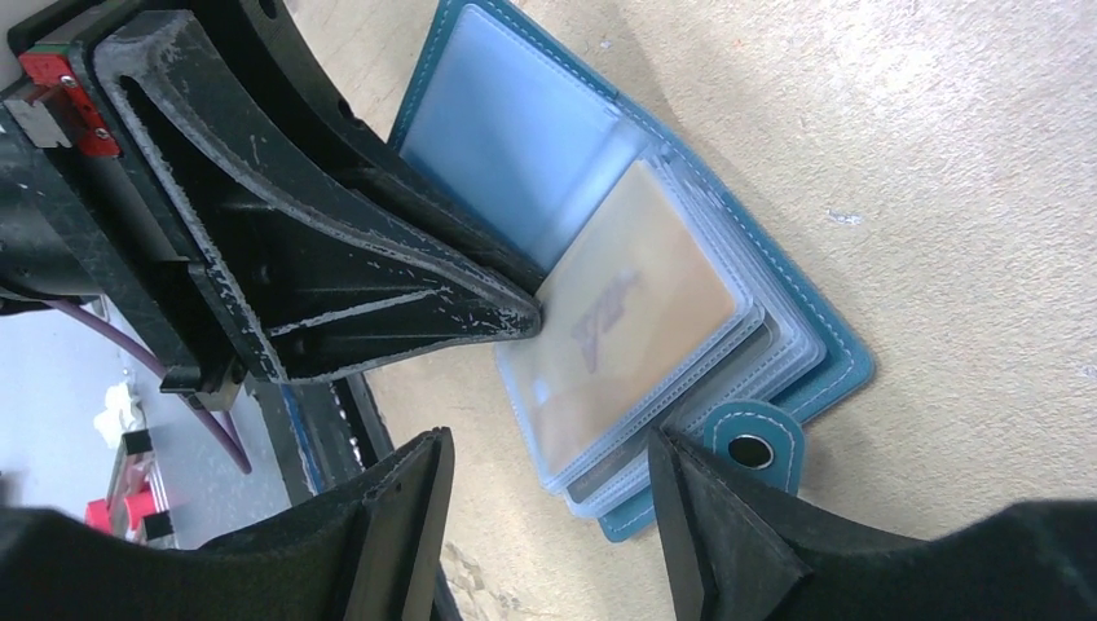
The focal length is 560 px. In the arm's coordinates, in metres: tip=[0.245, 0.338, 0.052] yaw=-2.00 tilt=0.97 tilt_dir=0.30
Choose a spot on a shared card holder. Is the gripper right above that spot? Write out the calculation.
Shared card holder: pixel (691, 326)
Spot straight below the gripper: (602, 438)
Gap right in the picture ≈ 0.030 m
Gap up in the picture ≈ 0.035 m
Picture right, in the arm's axes = (cos(yaw), sin(yaw)) = (cos(-2.00), sin(-2.00)) = (-0.416, -0.909)
Picture up, in the arm's axes = (-sin(yaw), cos(yaw)) = (0.909, -0.416)
Move = gap right * picture right + gap up * picture up = 0.030 * (-0.416, -0.909) + 0.035 * (0.909, -0.416) = (0.019, -0.042) m
Target = tip + move = (0.245, 0.338) + (0.019, -0.042) = (0.264, 0.296) m
Distance to move = sqrt(0.019^2 + (-0.042)^2) = 0.046 m
Lined up (within 0.02 m)? 0.046 >= 0.02, so no
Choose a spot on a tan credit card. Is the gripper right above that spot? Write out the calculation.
Tan credit card: pixel (634, 296)
Spot straight below the gripper: (602, 438)
Gap right in the picture ≈ 0.012 m
Gap up in the picture ≈ 0.042 m
Picture right, in the arm's axes = (cos(yaw), sin(yaw)) = (cos(-2.00), sin(-2.00)) = (-0.416, -0.909)
Picture up, in the arm's axes = (-sin(yaw), cos(yaw)) = (0.909, -0.416)
Move = gap right * picture right + gap up * picture up = 0.012 * (-0.416, -0.909) + 0.042 * (0.909, -0.416) = (0.033, -0.028) m
Target = tip + move = (0.245, 0.338) + (0.033, -0.028) = (0.278, 0.310) m
Distance to move = sqrt(0.033^2 + (-0.028)^2) = 0.043 m
Lined up (within 0.02 m)? 0.043 >= 0.02, so no
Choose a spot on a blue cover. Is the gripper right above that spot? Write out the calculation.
Blue cover: pixel (509, 141)
Spot straight below the gripper: (602, 438)
Gap right in the picture ≈ -0.032 m
Gap up in the picture ≈ 0.089 m
Picture right, in the arm's axes = (cos(yaw), sin(yaw)) = (cos(-2.00), sin(-2.00)) = (-0.416, -0.909)
Picture up, in the arm's axes = (-sin(yaw), cos(yaw)) = (0.909, -0.416)
Move = gap right * picture right + gap up * picture up = -0.032 * (-0.416, -0.909) + 0.089 * (0.909, -0.416) = (0.094, -0.008) m
Target = tip + move = (0.245, 0.338) + (0.094, -0.008) = (0.339, 0.330) m
Distance to move = sqrt(0.094^2 + (-0.008)^2) = 0.094 m
Lined up (within 0.02 m)? 0.094 >= 0.02, so no
